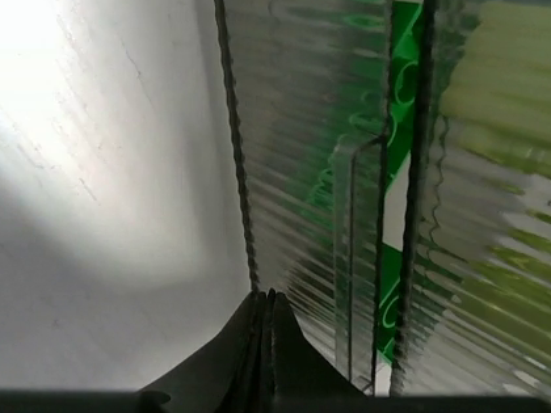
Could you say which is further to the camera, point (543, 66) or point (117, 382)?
point (117, 382)

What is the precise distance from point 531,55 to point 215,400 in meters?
0.067

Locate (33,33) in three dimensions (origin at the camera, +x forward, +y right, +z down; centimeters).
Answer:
(10.3, -4.7, -3.3)

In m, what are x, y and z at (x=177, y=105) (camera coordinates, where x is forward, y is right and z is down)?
(0.129, -0.024, -0.025)

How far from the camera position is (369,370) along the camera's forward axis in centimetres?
12.8

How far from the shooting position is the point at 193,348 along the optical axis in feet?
0.535

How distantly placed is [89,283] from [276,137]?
60 millimetres

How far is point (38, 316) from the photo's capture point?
0.124 m

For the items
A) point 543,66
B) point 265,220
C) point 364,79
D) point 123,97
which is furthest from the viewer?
point 265,220

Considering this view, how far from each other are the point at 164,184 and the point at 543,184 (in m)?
0.089

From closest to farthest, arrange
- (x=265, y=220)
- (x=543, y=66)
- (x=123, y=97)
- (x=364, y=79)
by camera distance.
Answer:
(x=543, y=66) < (x=364, y=79) < (x=123, y=97) < (x=265, y=220)

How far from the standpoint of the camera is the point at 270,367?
8.7 centimetres

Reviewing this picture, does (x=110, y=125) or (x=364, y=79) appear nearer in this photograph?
(x=364, y=79)

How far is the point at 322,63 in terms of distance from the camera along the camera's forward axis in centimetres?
10.2

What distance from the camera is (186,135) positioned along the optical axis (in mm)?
134

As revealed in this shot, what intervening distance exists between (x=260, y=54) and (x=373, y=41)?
3.1 cm

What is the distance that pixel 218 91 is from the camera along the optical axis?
0.444ft

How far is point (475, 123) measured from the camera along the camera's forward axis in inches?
3.36

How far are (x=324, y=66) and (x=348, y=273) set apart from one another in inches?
1.85

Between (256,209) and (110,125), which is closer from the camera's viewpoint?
(110,125)

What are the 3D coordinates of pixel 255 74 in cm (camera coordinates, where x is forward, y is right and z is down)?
(11.8, -0.5, -3.0)

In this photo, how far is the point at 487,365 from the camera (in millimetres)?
102
